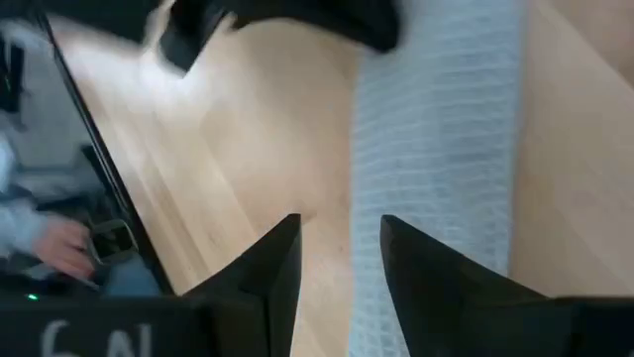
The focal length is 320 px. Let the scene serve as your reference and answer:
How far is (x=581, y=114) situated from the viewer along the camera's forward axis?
130 mm

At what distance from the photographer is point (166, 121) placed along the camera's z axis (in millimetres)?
328

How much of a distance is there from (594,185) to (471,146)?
51mm

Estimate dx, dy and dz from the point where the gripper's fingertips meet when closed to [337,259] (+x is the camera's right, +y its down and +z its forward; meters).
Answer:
(0.002, 0.036, 0.113)

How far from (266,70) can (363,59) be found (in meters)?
0.079

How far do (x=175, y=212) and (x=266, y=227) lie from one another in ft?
0.473

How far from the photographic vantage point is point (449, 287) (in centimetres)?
6.5

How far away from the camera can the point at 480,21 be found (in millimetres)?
146

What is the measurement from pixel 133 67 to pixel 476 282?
40.0cm

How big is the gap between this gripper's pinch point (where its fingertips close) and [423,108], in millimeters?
90

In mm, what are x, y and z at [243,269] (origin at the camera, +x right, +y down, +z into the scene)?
(-16, 18, 66)

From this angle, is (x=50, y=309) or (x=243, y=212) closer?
(x=50, y=309)

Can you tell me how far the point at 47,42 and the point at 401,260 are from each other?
65.6cm

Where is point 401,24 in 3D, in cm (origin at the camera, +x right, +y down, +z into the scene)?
(4.3, -8.1, 16.7)

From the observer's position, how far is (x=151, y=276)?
1.338 feet

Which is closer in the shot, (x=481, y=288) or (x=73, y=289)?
(x=481, y=288)

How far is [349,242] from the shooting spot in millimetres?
214

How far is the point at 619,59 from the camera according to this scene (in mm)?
121

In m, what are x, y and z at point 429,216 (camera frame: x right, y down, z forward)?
(0.060, 0.020, 0.174)

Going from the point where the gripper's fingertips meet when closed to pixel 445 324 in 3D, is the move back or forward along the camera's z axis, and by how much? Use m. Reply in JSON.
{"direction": "back", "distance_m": 0.042}

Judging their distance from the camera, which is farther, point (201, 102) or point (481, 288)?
point (201, 102)

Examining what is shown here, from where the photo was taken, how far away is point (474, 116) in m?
0.154

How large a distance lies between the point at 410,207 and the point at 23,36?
68.0 cm

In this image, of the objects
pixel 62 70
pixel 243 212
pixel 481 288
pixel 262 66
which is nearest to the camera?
pixel 481 288

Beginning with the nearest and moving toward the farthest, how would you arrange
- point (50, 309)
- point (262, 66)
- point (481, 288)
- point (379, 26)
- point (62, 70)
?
point (50, 309)
point (481, 288)
point (379, 26)
point (262, 66)
point (62, 70)

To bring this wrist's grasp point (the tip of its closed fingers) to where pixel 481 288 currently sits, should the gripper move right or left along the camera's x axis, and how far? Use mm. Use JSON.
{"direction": "right", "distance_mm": 21}

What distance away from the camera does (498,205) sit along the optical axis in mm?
154
